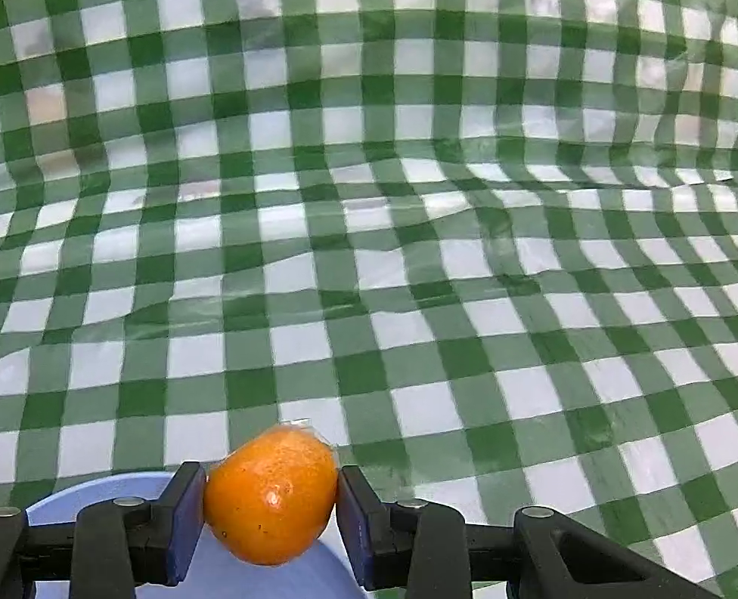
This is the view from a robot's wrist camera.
Seen from the camera, the point at (159, 548) lies at a depth of 0.082 m.
Seen from the camera, the point at (460, 327) lies at a depth of 0.342 m.
The Euclidean distance from the point at (230, 141) to the point at (569, 307) measures 0.295 m.
The estimated depth of the point at (408, 377) from the camera is 0.312 m.
The camera is separated from the point at (676, 341) by 0.349 m.
The camera sees the point at (569, 307) at a depth of 0.362 m.
